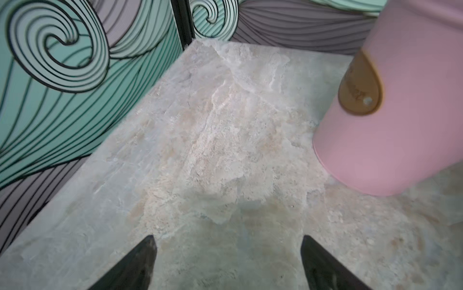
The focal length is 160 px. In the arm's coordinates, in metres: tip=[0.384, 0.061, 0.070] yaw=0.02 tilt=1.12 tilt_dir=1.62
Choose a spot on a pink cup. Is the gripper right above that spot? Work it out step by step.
Pink cup: pixel (400, 100)
Where the gripper would land: (233, 253)
Gap right in the image ≈ 0.113 m
Gap up in the image ≈ 0.068 m
Image right, in the arm's axes = (cos(yaw), sin(yaw)) = (cos(0.02), sin(0.02)) = (1.000, 0.020)
Image up, in the arm's axes = (-sin(yaw), cos(yaw)) = (-0.020, 1.000)
Move = gap right × image right + gap up × image up = 0.113 × (1.000, 0.020) + 0.068 × (-0.020, 1.000) = (0.112, 0.070) m
Goal = tip + move = (0.384, 0.061) + (0.112, 0.070) = (0.496, 0.131) m
Distance to move = √(0.112² + 0.070²) = 0.132 m
Lined up (within 0.02 m)? 0.132 ≥ 0.02, so no
